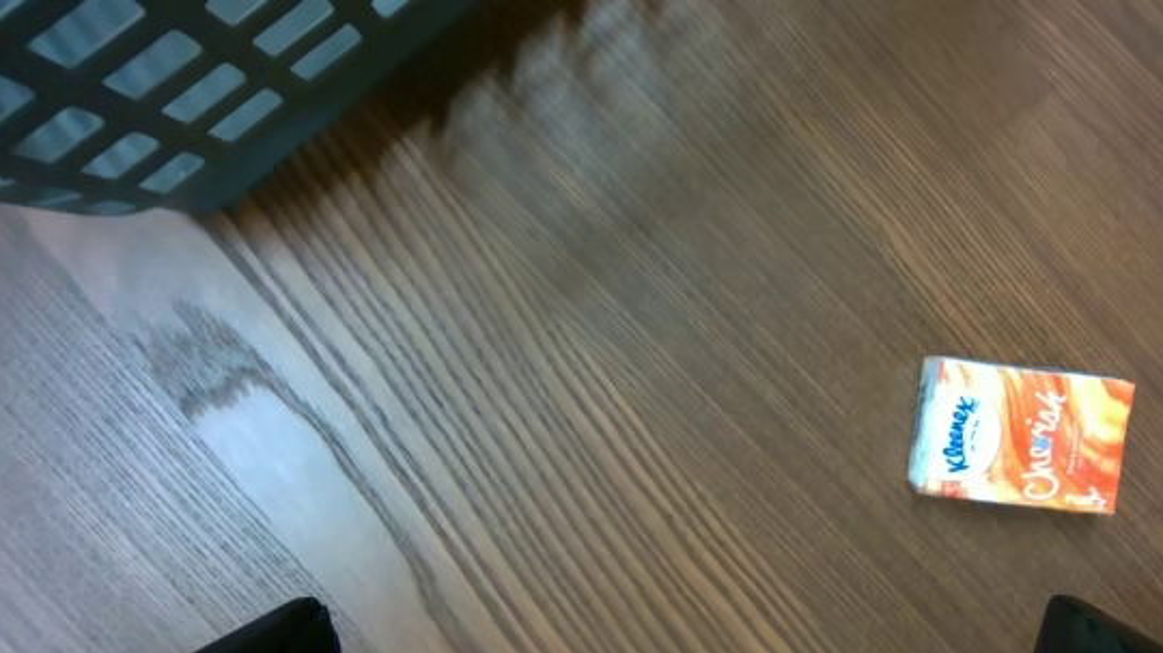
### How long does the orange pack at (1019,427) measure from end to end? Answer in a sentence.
The physical length of the orange pack at (1019,427) comes to roughly 72 millimetres.

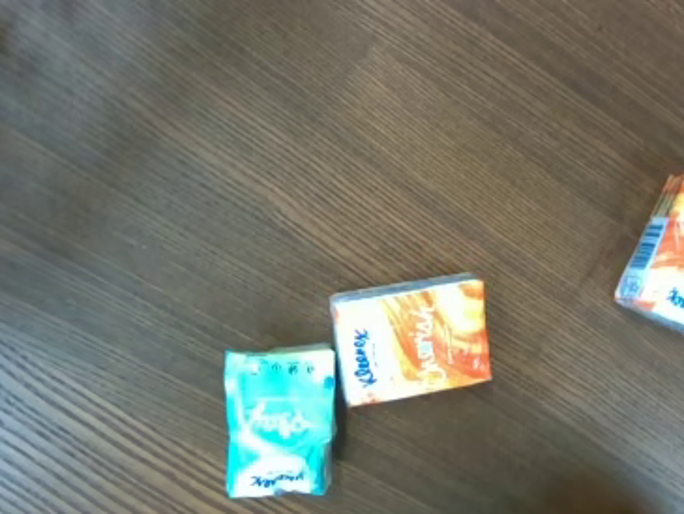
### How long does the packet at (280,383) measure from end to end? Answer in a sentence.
The physical length of the packet at (280,383) comes to roughly 67 millimetres.

